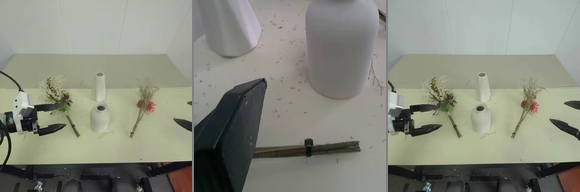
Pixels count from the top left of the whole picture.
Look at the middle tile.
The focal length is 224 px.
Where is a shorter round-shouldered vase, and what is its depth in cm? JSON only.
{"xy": [340, 32], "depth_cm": 20.3}
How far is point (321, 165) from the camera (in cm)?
21.5
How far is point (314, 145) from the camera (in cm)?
22.0
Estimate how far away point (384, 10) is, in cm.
40.6
